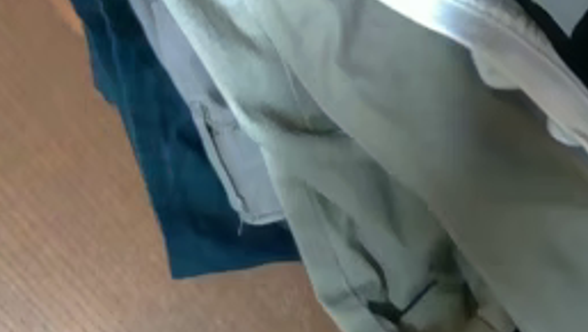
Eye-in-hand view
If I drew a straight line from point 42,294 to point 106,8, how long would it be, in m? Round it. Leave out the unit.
0.12
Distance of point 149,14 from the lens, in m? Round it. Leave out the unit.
0.30
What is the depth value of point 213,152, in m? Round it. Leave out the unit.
0.29
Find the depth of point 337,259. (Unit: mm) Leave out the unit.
267
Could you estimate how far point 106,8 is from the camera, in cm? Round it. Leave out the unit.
32
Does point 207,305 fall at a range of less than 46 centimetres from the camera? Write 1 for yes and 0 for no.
1
